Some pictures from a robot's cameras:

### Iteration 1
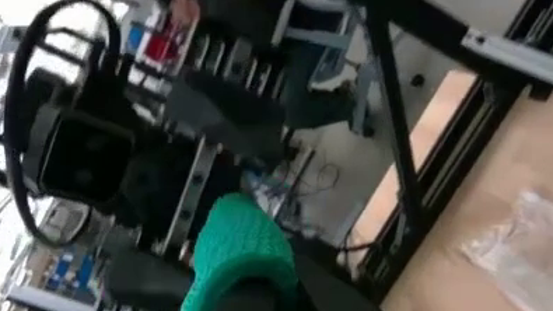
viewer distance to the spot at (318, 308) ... 7.6 cm

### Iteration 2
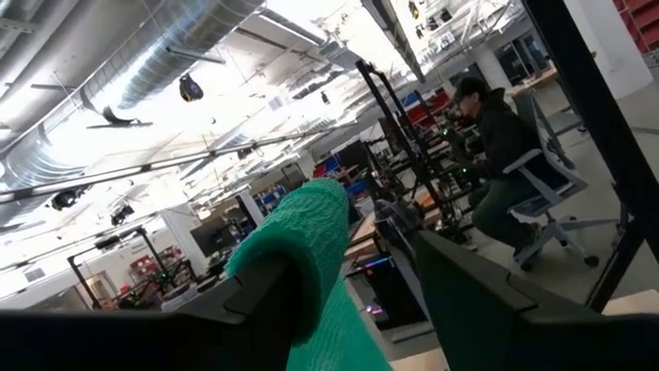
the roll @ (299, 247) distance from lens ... 8.4 cm
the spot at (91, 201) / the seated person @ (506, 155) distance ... 512.3 cm
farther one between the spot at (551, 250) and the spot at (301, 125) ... the spot at (301, 125)
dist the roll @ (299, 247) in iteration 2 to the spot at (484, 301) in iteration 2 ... 4.3 cm

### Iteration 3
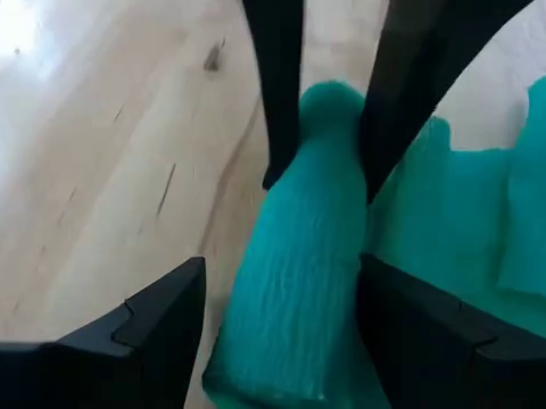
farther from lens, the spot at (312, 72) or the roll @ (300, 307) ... the spot at (312, 72)
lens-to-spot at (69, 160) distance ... 13.1 cm

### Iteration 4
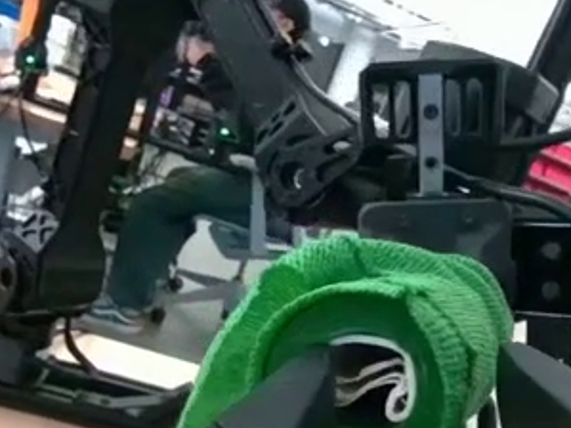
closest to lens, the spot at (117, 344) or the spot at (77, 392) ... the spot at (77, 392)
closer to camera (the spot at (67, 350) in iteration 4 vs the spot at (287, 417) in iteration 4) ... the spot at (287, 417) in iteration 4
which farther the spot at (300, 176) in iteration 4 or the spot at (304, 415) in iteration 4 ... the spot at (300, 176) in iteration 4
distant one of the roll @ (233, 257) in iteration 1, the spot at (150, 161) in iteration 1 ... the spot at (150, 161) in iteration 1
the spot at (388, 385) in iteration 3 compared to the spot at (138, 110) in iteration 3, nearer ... the spot at (388, 385) in iteration 3
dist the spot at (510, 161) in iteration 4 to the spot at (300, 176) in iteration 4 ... 12.1 cm
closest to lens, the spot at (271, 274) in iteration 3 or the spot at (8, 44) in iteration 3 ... the spot at (271, 274) in iteration 3
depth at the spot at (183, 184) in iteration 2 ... 487.6 cm
